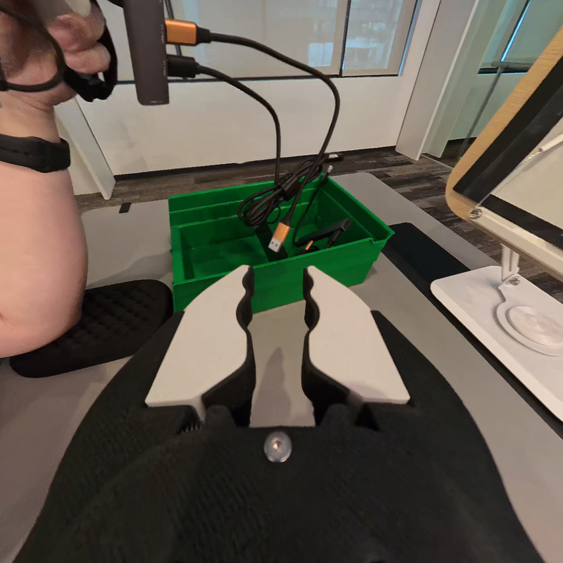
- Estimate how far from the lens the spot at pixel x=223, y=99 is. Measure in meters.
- 2.247 m.
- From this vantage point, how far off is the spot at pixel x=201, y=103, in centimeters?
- 221.1 cm.
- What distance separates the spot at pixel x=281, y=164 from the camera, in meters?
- 2.753 m.
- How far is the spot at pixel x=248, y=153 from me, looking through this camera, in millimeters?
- 2626 mm.
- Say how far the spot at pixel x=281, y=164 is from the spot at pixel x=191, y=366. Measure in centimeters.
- 301.9 cm.
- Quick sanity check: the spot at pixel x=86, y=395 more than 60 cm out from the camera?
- No.
